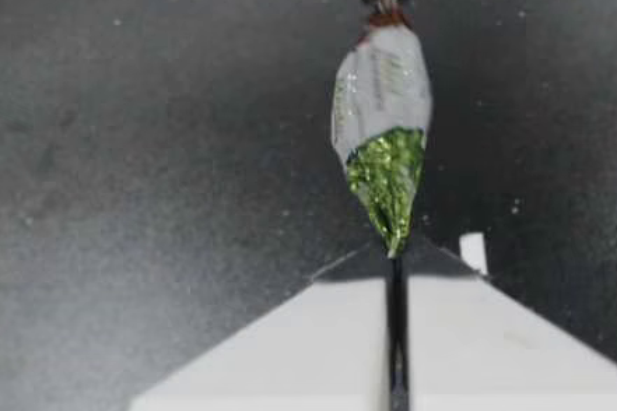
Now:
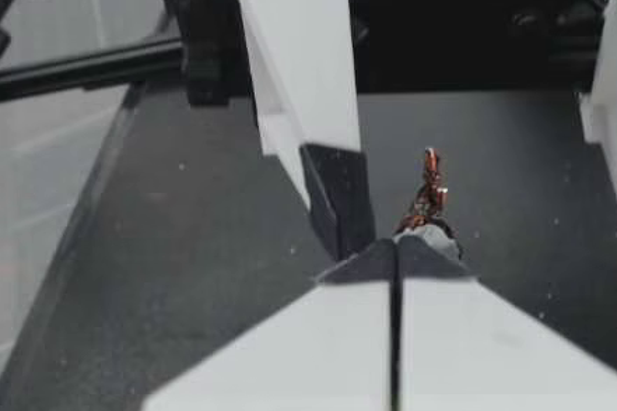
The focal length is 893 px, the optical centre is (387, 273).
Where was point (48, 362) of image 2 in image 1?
out of view
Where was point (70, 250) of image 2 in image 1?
out of view
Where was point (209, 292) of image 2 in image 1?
[29, 75]
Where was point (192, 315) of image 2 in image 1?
[13, 103]
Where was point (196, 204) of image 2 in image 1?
out of view
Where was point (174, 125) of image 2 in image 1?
out of view
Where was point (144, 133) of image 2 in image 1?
out of view
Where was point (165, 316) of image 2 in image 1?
out of view
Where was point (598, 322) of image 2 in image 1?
[457, 95]
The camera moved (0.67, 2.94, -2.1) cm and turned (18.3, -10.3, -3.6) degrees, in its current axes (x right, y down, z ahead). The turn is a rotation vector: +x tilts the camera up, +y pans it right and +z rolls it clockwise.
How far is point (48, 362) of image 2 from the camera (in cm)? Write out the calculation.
Match in image 1: out of view, so can't triangulate
Depth ≈ 49.6 cm
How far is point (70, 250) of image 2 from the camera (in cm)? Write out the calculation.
Match in image 1: out of view, so can't triangulate
Depth ≈ 57.9 cm
